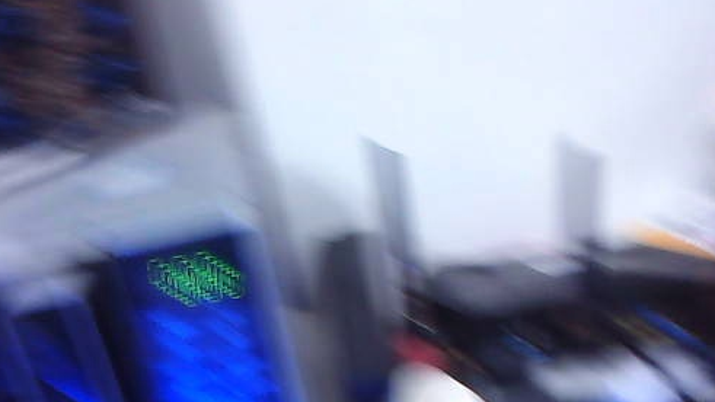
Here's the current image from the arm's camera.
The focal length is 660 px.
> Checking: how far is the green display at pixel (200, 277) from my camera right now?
about 13.9 in
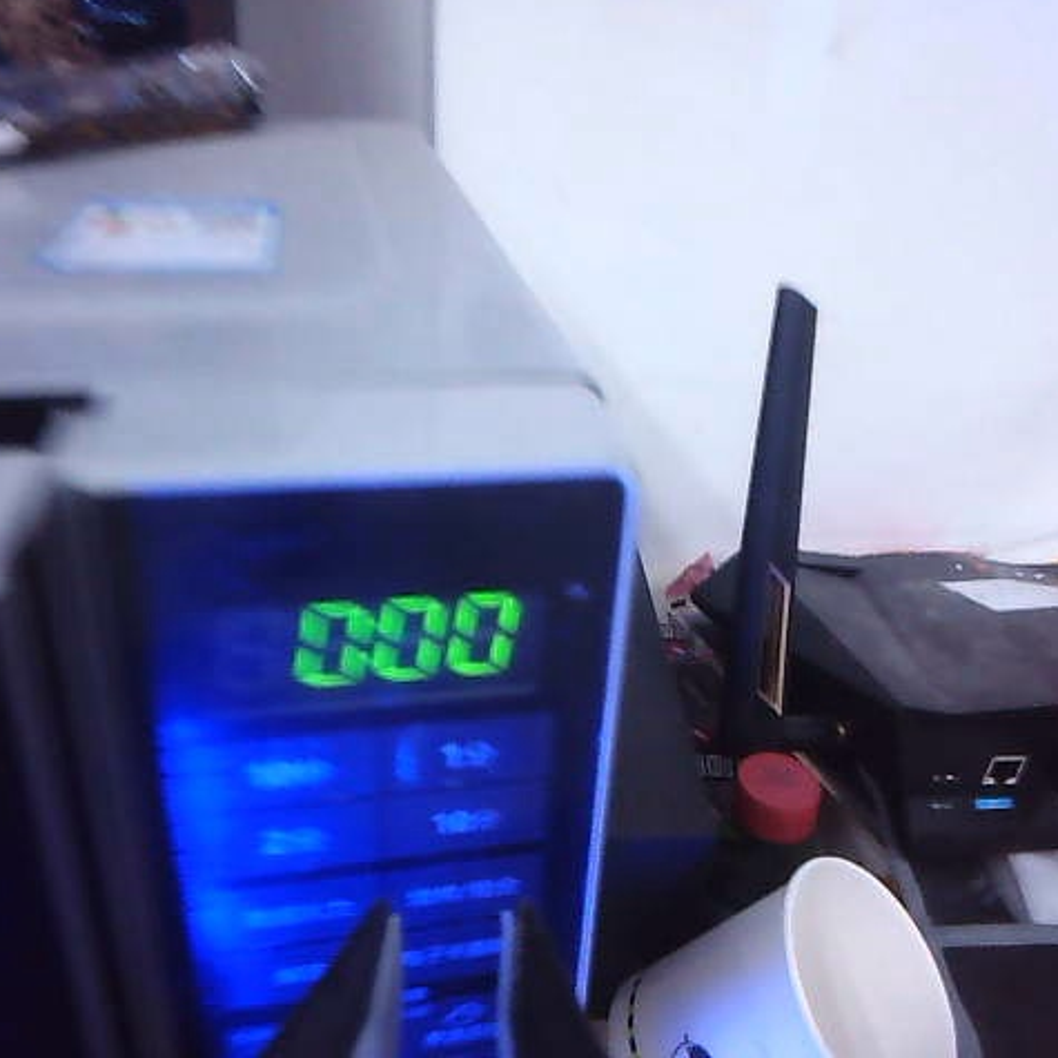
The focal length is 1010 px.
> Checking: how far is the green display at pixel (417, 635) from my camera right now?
about 6.0 in
